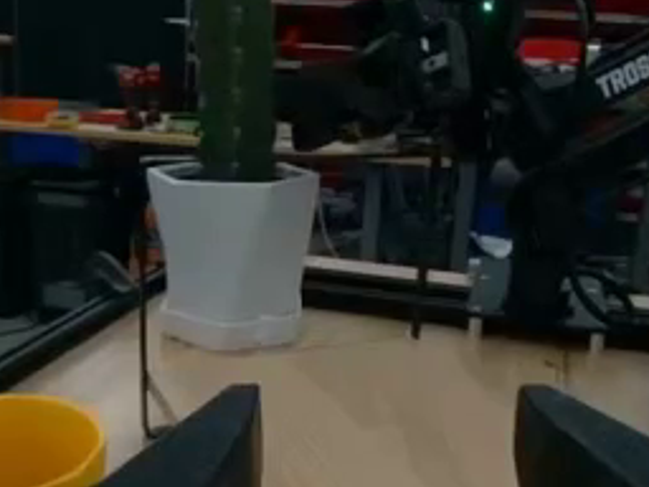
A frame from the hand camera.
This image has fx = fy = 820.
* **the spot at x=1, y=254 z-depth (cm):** 337
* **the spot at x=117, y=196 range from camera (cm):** 336
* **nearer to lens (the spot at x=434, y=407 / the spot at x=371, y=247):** spot at x=434, y=407
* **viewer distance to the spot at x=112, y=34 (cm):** 485
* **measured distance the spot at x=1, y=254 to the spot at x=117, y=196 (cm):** 54
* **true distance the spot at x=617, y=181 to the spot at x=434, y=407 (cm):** 34
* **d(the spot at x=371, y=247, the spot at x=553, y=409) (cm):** 323
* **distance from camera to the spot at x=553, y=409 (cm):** 9
